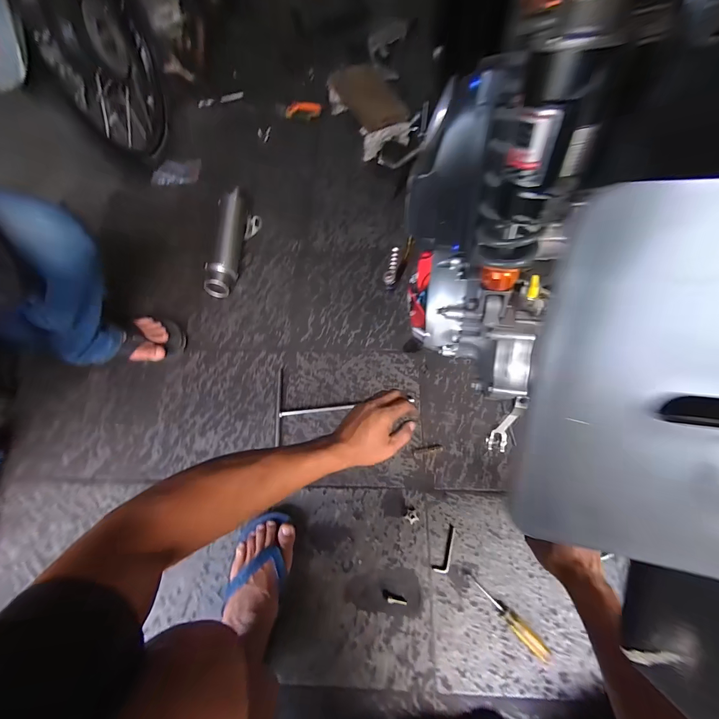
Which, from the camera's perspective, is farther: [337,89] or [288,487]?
[337,89]

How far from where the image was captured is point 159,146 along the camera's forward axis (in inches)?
36.65

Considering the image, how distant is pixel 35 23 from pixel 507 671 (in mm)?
1473

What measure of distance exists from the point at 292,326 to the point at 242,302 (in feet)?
0.491

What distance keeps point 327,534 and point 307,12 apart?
5.582ft

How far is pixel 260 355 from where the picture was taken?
0.736 metres

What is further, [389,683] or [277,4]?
[277,4]

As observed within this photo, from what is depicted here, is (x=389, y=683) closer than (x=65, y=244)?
No

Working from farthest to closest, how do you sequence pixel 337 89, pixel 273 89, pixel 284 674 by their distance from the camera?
pixel 273 89 → pixel 337 89 → pixel 284 674

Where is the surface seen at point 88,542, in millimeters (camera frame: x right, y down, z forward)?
(-223, 151, 256)

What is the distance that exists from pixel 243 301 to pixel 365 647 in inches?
29.45

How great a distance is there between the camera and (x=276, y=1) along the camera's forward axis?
3.545 ft

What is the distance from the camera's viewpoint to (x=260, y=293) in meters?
0.805

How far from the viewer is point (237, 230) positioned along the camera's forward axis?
83.9 centimetres

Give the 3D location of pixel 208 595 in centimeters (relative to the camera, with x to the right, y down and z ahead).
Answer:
(-26.8, 41.9, 55.4)

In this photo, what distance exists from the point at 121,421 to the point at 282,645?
0.543m

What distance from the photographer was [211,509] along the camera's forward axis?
0.312 meters

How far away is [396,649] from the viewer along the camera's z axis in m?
0.515

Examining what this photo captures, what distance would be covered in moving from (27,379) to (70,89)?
2.041 feet

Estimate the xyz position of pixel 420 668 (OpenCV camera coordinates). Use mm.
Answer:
(100, 502, 506)

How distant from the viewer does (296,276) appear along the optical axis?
2.707ft

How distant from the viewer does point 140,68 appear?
2.759ft

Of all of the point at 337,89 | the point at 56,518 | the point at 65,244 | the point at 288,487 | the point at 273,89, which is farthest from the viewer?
the point at 273,89
